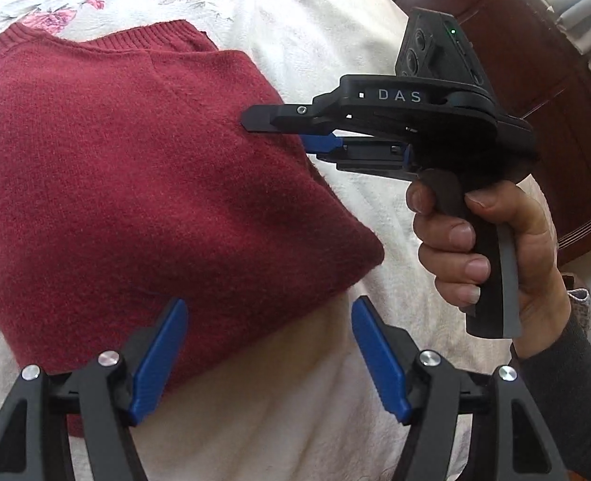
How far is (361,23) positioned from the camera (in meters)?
0.426

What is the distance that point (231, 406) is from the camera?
154 millimetres

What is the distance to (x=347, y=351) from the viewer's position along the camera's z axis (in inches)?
8.31

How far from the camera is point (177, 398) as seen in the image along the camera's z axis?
0.139m

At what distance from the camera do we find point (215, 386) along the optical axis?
15.4cm

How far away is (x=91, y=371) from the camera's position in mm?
57

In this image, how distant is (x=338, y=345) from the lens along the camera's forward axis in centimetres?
20.9

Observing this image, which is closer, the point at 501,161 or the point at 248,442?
the point at 501,161

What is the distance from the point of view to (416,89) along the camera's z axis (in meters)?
0.106

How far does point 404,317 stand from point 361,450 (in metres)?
0.133

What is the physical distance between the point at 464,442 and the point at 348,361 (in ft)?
0.808

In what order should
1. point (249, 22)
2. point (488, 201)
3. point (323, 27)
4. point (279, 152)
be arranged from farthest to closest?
point (323, 27), point (249, 22), point (279, 152), point (488, 201)

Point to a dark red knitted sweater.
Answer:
(127,183)

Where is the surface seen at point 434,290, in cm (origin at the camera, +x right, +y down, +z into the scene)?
(16.3, 5.9, 31.0)

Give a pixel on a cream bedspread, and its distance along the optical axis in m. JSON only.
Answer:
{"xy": [316, 13], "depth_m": 0.416}

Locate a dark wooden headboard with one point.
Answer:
(505, 13)

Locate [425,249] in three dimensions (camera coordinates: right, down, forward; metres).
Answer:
(0.080, 0.006, 0.166)

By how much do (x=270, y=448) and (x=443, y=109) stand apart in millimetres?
212

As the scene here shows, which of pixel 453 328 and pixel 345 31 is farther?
pixel 345 31

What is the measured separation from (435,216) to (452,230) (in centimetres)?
1.5
